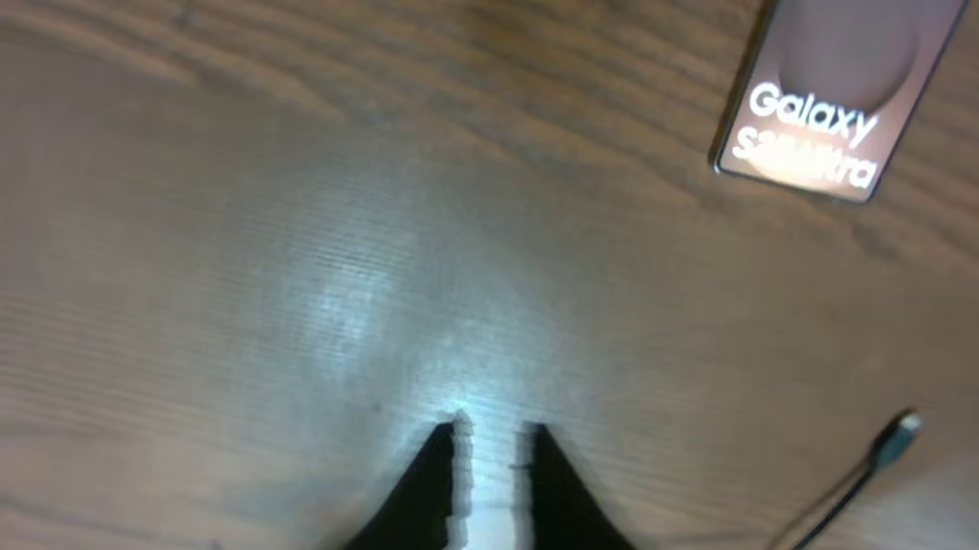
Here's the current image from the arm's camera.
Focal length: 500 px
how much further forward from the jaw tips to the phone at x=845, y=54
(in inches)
About 5.9 in.
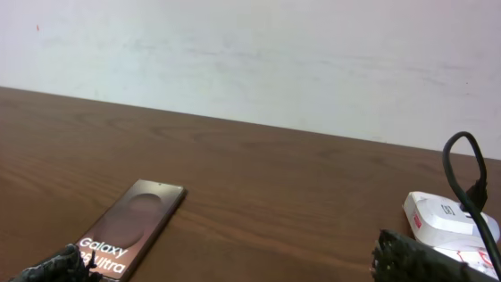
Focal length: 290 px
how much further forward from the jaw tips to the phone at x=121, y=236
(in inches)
About 7.6 in.
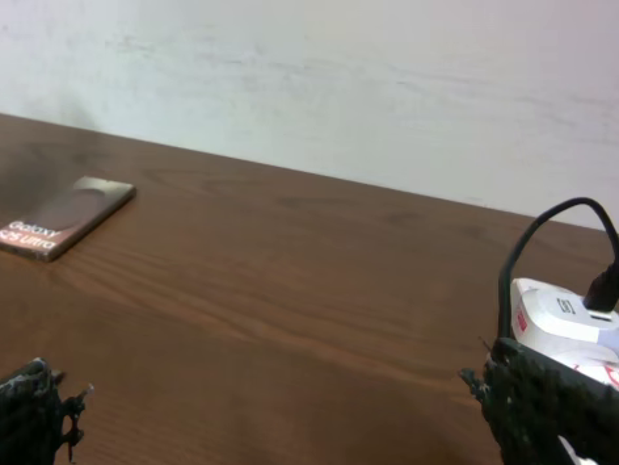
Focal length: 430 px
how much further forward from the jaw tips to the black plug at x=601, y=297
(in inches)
About 7.1 in.
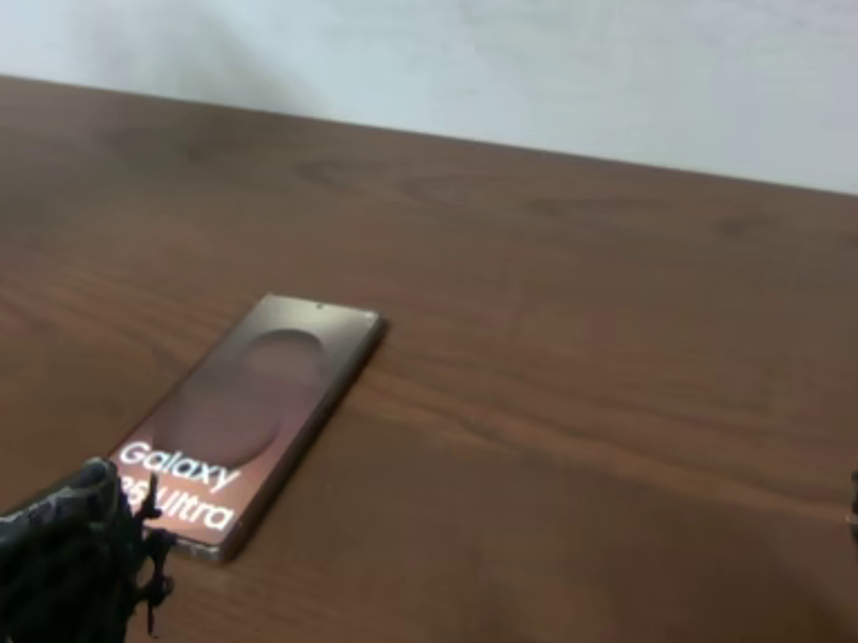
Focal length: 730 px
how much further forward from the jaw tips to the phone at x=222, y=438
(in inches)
About 7.4 in.
